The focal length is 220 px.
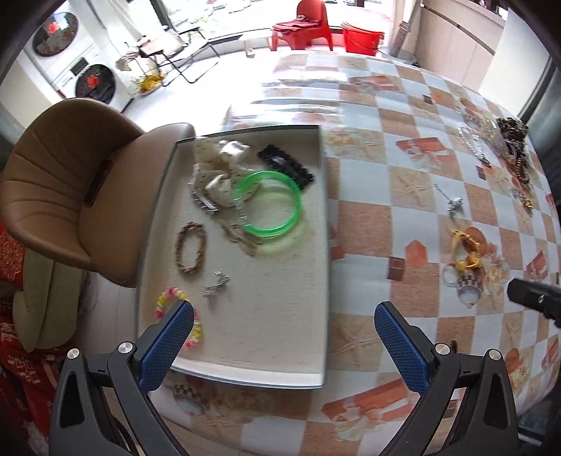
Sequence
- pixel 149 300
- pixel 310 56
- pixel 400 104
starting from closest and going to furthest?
pixel 149 300, pixel 400 104, pixel 310 56

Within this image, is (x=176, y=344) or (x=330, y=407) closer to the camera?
(x=176, y=344)

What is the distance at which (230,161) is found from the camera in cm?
23.7

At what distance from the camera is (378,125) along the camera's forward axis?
0.28m

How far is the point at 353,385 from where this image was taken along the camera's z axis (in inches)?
7.12

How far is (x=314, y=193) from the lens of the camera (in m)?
0.25

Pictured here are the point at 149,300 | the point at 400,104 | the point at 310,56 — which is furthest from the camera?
the point at 310,56

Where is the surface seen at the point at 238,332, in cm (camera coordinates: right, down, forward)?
(-4.7, 9.8, 21.2)

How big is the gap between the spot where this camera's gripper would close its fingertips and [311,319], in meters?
0.10

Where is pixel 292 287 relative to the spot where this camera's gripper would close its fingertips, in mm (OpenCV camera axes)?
(10, 14, 90)

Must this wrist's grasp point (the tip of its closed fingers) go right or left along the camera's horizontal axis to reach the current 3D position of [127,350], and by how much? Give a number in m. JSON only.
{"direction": "left", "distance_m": 0.061}

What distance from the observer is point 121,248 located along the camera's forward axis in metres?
0.41

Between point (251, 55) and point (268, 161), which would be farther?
point (251, 55)

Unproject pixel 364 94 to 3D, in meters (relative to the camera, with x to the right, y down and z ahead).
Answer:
(0.144, -0.258, 0.302)

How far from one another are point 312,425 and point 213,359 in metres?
0.13

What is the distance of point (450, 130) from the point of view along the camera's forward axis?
0.862 feet

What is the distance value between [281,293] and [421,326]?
0.16 m

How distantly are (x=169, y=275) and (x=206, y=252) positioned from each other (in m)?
0.06

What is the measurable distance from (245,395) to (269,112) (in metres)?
0.40

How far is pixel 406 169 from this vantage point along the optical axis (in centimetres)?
25.0

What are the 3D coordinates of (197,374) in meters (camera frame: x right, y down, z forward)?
(-0.085, 0.134, 0.173)

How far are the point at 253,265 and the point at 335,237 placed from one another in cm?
9.5

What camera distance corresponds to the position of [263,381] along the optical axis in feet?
0.56

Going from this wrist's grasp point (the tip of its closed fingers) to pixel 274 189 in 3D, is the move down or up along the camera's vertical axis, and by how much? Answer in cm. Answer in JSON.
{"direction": "up", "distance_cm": 9.6}

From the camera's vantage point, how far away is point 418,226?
0.22m

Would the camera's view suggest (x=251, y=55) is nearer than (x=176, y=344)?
No

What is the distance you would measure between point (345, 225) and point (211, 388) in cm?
24.2
